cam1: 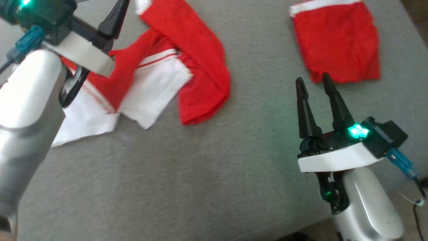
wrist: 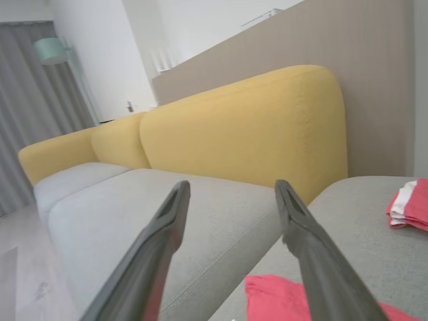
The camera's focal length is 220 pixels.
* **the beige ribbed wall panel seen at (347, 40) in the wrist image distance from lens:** 0.69 metres
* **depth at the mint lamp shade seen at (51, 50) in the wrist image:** 2.19 metres
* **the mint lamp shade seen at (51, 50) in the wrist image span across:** 0.28 metres
